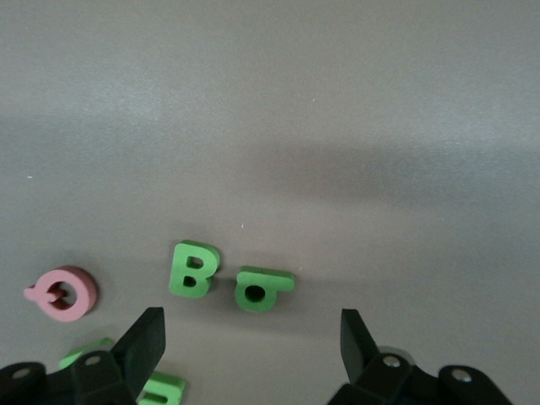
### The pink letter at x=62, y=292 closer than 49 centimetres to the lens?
yep

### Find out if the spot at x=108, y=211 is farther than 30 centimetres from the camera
nope

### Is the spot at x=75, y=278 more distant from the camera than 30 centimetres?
nope

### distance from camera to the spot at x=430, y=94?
approximately 17.1 centimetres

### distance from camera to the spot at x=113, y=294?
approximately 19.7 centimetres

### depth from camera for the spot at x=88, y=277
approximately 19.4 centimetres

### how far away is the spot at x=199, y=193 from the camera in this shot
approximately 18.4 centimetres

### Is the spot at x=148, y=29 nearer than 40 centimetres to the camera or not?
yep

